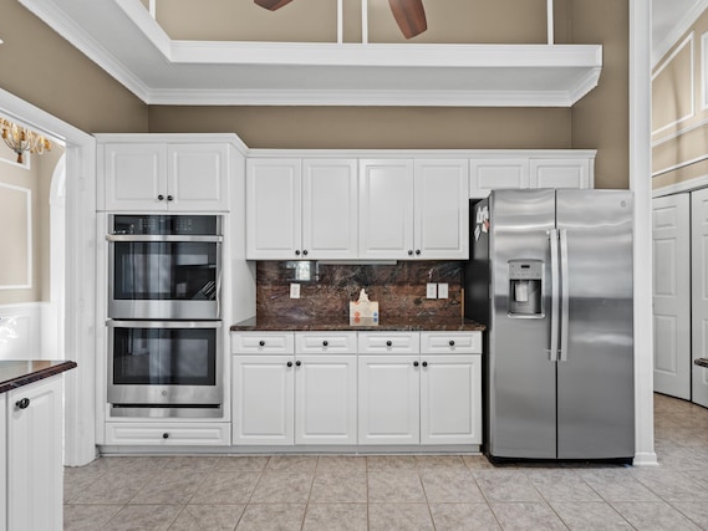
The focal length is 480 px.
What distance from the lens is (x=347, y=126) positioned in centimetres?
420

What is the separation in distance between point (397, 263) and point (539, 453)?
180 cm

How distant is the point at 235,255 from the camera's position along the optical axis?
11.7ft

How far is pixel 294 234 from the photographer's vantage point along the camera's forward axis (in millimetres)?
3786

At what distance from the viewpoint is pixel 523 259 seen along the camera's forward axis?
3.23 metres

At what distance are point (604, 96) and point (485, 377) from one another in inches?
91.2

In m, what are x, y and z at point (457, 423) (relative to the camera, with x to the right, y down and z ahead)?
(0.74, 1.13, 3.46)

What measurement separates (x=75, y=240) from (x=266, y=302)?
1.49m

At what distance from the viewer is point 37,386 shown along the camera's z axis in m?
1.96

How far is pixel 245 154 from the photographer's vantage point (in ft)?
12.4

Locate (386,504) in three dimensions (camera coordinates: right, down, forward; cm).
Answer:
(19, 137, 277)

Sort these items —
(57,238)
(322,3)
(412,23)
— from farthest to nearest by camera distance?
(57,238)
(322,3)
(412,23)

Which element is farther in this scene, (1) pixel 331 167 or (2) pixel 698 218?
(2) pixel 698 218

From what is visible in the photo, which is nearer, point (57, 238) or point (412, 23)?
point (412, 23)

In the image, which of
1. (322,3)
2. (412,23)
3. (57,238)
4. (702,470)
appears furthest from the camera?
(57,238)

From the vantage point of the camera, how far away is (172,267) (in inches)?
134

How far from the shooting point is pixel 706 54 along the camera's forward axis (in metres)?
4.47

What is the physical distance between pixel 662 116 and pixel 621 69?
87.0 inches

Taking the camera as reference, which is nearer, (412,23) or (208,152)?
(412,23)

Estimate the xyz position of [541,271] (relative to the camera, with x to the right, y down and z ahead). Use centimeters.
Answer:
(125, 4, 320)

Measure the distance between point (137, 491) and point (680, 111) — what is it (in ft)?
19.0

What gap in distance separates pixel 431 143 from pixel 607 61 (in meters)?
1.45

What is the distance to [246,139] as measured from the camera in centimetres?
419
